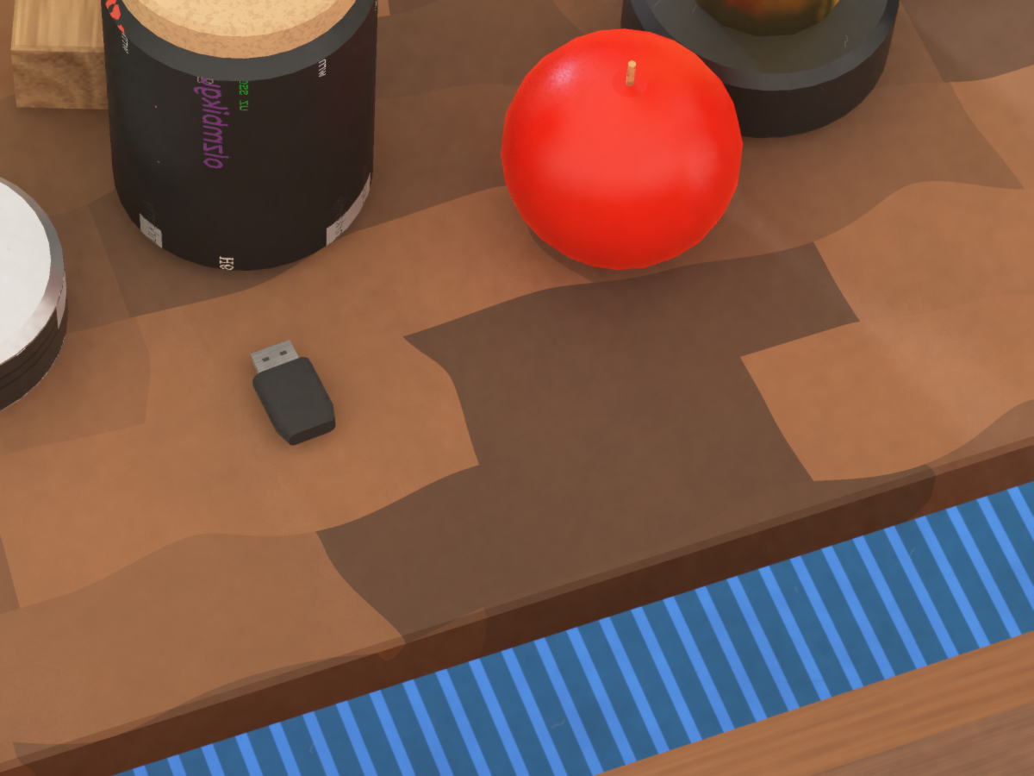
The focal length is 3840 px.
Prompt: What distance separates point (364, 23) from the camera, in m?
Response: The camera sees point (364, 23) at a depth of 1.19 m.

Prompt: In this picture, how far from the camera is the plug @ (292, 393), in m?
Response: The scene depth at the plug @ (292, 393) is 1.24 m.

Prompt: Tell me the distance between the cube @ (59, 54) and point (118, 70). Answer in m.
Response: The distance from the cube @ (59, 54) to point (118, 70) is 0.08 m.

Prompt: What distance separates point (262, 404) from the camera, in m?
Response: The scene depth at point (262, 404) is 1.24 m.

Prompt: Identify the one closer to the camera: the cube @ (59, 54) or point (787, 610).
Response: From the camera's viewpoint, the closer of the cube @ (59, 54) and point (787, 610) is the cube @ (59, 54).

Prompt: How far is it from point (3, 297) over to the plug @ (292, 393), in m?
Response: As the crow flies, point (3, 297) to the plug @ (292, 393) is 0.10 m.

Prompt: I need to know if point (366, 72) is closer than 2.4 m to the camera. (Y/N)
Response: Y

